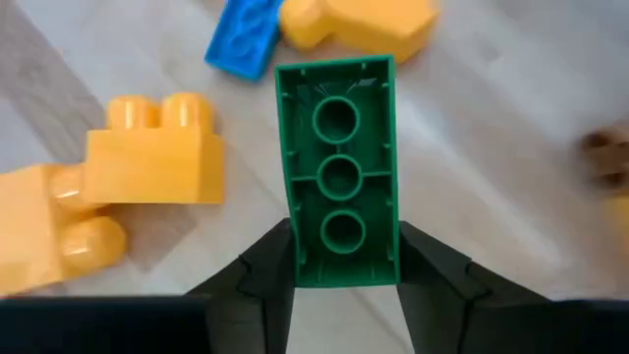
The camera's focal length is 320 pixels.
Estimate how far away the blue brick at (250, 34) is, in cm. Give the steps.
Real size ≈ 3.4 cm
Opposite edges: (219, 21), (274, 44)
Size in the image = √((274 − 219)² + (44 − 21)²) = 60 px
Depth = focal length × real size ÷ size in the image = 320 × 3.4 ÷ 60 = 18.1 cm
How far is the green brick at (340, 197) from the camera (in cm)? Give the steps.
Real size ≈ 6.3 cm
Opposite edges: (334, 61), (345, 285)
Size in the image = √((345 − 334)² + (285 − 61)²) = 224 px
Depth = focal length × real size ÷ size in the image = 320 × 6.3 ÷ 224 = 9.0 cm
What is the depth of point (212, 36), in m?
0.193
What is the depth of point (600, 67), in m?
0.161
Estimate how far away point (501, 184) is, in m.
0.164
